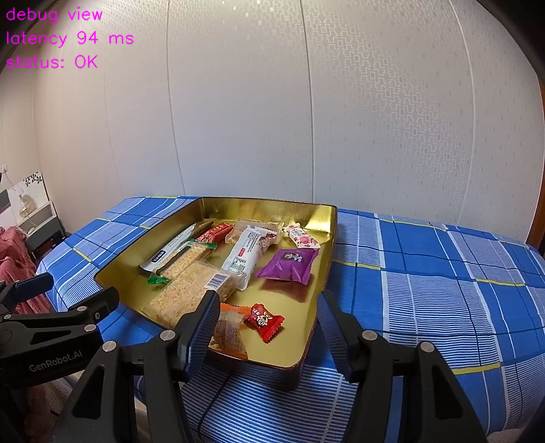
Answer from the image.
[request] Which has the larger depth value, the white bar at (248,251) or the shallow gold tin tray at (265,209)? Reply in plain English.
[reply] Between the white bar at (248,251) and the shallow gold tin tray at (265,209), the object deeper in the scene is the shallow gold tin tray.
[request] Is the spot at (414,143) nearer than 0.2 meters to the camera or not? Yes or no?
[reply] no
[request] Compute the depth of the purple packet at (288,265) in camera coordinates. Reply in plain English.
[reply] From the look of it, the purple packet at (288,265) is 0.237 meters from the camera.
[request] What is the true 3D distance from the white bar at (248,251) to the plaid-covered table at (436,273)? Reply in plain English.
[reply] Taking depth into account, the white bar at (248,251) and the plaid-covered table at (436,273) are 0.281 meters apart.
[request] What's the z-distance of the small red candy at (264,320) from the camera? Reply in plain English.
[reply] The small red candy at (264,320) sits 0.192 meters from the camera.
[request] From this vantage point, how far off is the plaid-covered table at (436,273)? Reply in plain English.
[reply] Looking through the camera, the plaid-covered table at (436,273) is about 0.234 meters away.
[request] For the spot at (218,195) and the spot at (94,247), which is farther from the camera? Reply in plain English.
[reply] Between the spot at (218,195) and the spot at (94,247), the object deeper in the scene is the spot at (218,195).
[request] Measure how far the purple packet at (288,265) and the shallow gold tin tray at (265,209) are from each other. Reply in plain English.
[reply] The distance from the purple packet at (288,265) to the shallow gold tin tray at (265,209) is 0.168 meters.
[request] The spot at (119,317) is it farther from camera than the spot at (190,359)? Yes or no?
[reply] yes
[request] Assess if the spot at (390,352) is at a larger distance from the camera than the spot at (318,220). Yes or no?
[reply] no
